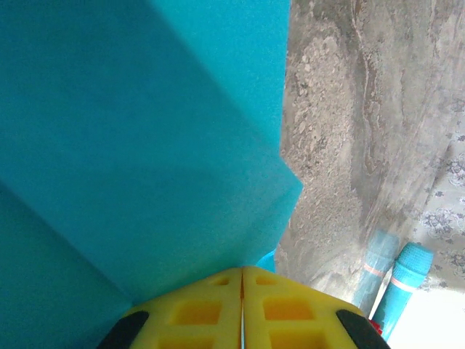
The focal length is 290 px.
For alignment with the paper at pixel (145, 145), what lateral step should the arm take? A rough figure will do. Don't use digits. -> left eighteen millimetres
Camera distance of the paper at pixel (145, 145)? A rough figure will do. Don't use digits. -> fifty-five millimetres
